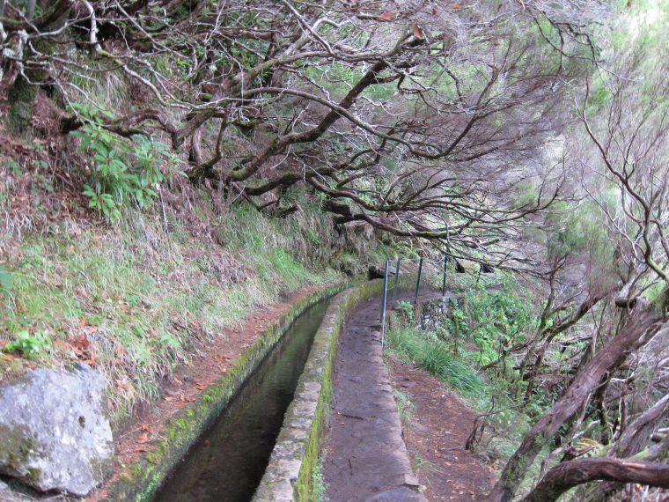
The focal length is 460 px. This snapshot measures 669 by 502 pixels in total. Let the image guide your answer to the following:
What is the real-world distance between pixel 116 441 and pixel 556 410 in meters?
3.33

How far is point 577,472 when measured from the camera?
246 centimetres

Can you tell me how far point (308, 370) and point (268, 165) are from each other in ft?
23.5

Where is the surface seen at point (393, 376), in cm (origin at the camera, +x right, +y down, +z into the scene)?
(88, 189, 691)

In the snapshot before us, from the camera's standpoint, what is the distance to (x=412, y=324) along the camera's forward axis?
403 inches

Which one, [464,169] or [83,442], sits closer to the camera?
[83,442]

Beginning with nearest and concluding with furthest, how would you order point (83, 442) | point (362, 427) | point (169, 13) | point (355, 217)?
point (83, 442)
point (362, 427)
point (169, 13)
point (355, 217)

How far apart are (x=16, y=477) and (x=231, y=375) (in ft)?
9.10

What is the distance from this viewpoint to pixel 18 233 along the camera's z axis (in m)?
4.49

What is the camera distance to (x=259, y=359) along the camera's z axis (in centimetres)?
659

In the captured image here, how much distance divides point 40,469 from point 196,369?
7.88ft

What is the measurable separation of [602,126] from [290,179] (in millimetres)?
5502

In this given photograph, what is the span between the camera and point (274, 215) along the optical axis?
11.5 m

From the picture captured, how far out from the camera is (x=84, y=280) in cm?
463

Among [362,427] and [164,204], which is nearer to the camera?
[362,427]

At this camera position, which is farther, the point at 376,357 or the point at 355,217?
the point at 355,217

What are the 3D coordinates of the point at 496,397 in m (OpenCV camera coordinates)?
(2.31, 2.10, 6.57)

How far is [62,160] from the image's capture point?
5820 mm

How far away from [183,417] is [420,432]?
8.71 ft

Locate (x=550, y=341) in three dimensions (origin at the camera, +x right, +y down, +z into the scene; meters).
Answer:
(3.04, 1.27, 6.46)

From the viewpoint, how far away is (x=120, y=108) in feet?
24.4

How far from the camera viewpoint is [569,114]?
5527 mm

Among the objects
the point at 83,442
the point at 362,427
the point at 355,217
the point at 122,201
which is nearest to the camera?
the point at 83,442
